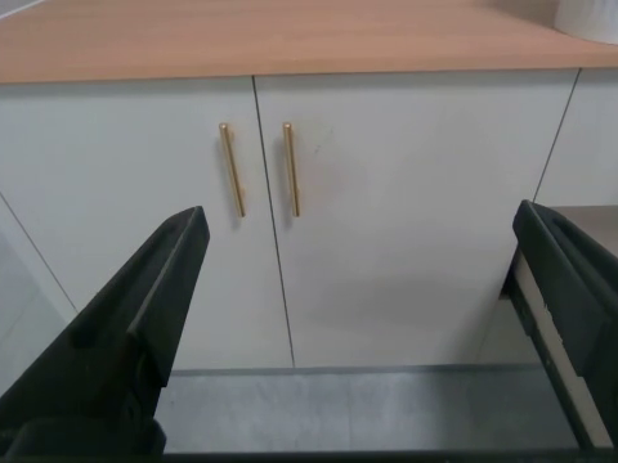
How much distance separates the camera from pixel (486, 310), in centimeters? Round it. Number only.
77

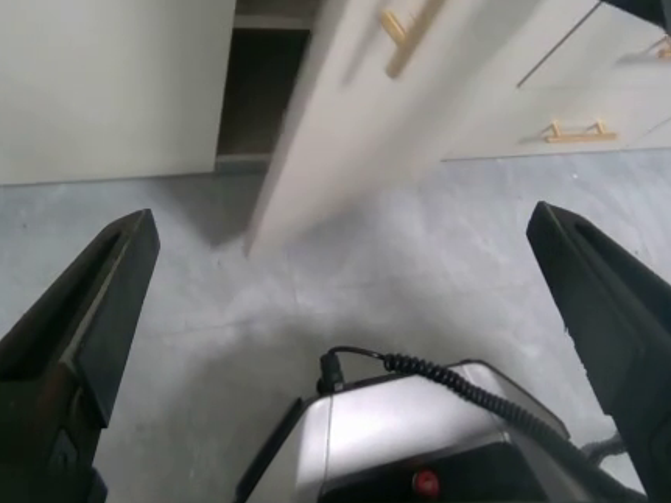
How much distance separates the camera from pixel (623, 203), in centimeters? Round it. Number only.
116

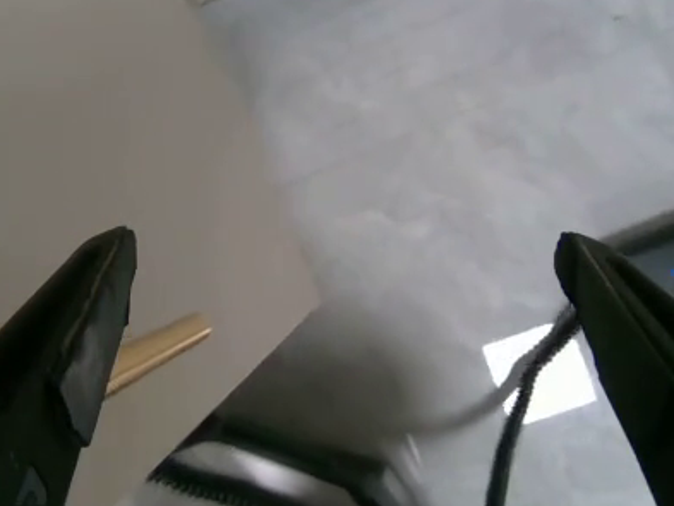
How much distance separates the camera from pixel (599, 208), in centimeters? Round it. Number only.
72

